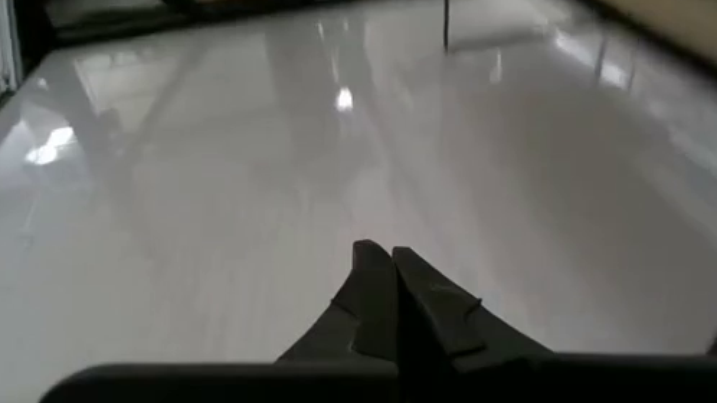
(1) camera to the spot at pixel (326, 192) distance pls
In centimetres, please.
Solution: 36.4 centimetres
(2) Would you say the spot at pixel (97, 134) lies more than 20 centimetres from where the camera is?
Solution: yes
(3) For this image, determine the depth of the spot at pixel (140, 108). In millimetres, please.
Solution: 498 millimetres
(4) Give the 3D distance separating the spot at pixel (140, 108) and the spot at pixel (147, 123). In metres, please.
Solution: 0.038 metres
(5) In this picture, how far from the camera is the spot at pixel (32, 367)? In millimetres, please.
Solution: 276 millimetres
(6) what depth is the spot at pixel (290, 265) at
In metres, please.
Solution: 0.315 metres
